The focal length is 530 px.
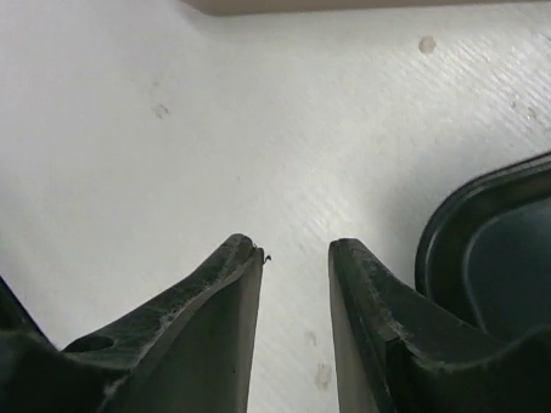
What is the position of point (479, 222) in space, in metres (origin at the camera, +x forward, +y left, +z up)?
(0.197, -0.078, -0.006)

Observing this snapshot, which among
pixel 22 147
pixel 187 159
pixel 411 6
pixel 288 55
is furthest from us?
pixel 22 147

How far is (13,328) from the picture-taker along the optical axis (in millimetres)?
297

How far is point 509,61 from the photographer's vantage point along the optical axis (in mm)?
192

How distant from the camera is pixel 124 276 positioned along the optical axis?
270 millimetres

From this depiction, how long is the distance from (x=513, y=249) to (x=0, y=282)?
0.269 meters

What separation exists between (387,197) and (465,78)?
0.183ft

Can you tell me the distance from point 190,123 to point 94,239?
0.268 ft

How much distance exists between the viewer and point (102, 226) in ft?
0.897

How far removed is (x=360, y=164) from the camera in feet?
0.714

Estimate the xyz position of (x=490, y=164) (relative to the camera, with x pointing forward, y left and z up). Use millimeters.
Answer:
(197, -82, 16)

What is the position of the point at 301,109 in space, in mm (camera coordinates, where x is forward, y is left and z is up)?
(226, -11, 42)

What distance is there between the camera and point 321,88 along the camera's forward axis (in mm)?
222

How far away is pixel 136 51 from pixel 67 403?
0.241 metres

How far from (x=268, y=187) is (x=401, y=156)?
6.1 cm

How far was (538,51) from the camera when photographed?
0.188 meters

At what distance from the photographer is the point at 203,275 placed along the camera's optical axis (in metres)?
0.110

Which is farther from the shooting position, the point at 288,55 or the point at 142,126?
the point at 142,126

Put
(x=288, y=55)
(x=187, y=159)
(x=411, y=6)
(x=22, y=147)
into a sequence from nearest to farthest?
(x=411, y=6) → (x=288, y=55) → (x=187, y=159) → (x=22, y=147)

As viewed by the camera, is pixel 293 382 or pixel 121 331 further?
pixel 293 382

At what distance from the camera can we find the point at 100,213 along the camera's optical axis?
27.3cm

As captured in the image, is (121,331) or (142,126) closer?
(121,331)

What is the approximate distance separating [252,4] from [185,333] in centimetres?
16.9
